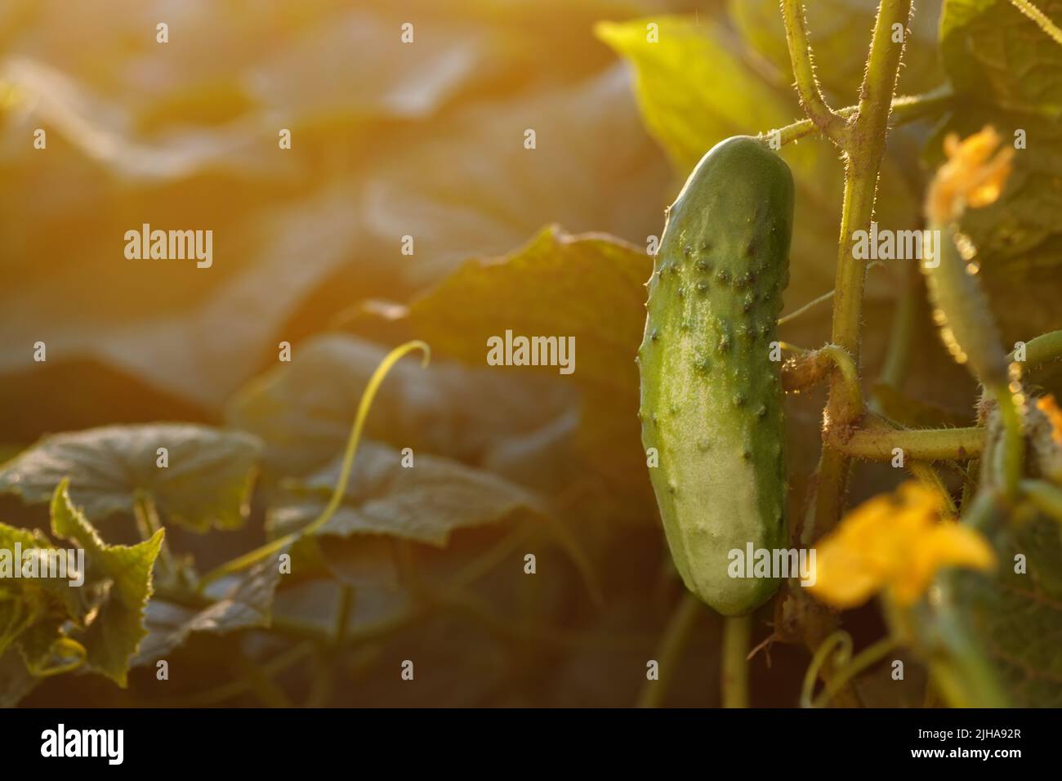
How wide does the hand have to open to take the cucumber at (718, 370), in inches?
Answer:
about 1.3 inches
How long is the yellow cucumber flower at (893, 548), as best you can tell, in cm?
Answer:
about 3.3 centimeters
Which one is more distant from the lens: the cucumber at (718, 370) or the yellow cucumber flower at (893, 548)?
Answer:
the cucumber
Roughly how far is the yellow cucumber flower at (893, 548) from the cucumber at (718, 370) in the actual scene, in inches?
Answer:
about 3.9 inches
